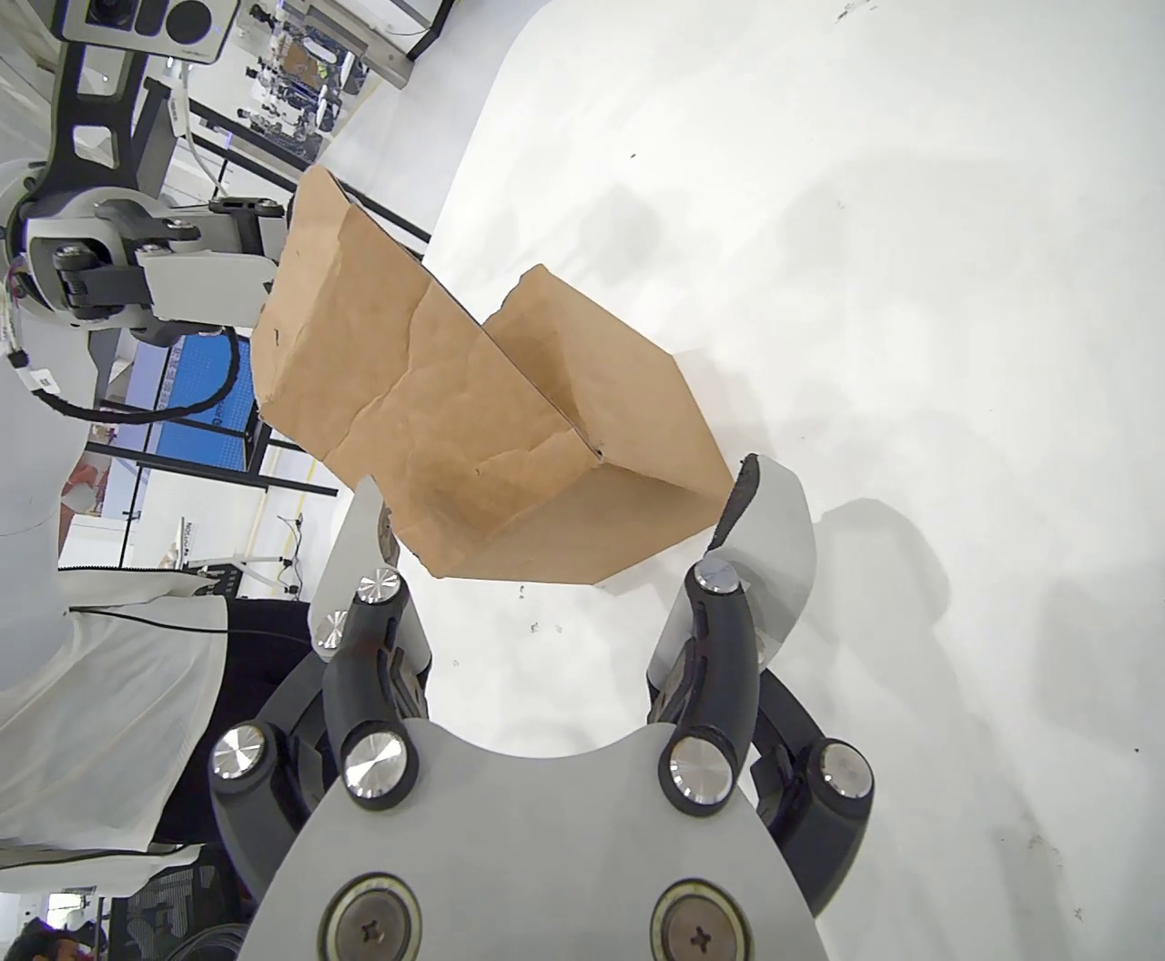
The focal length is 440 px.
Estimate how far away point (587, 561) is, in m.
0.167
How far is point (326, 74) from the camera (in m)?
3.423
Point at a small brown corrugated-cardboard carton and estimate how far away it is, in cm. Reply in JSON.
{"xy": [543, 441], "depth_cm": 11.6}
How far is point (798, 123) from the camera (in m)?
0.170
